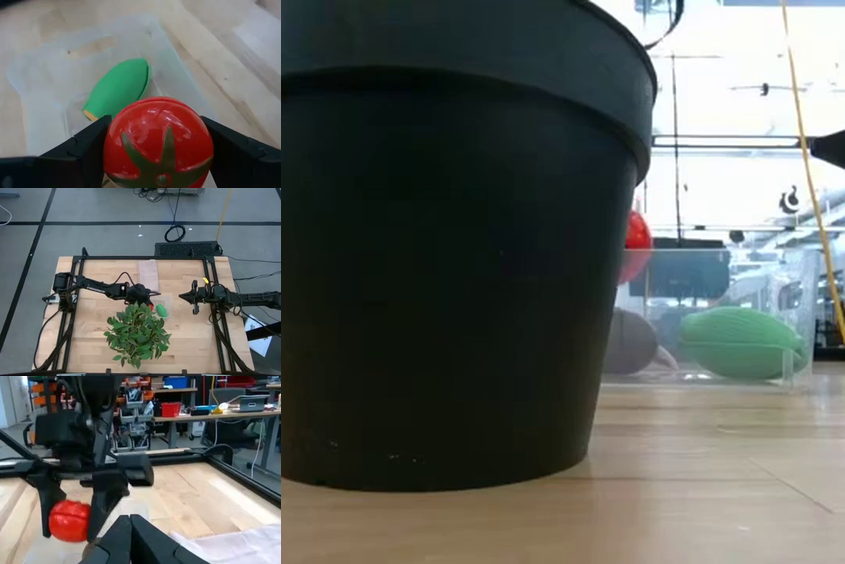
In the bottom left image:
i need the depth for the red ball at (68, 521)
Around 10.5 in.
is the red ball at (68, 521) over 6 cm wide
No
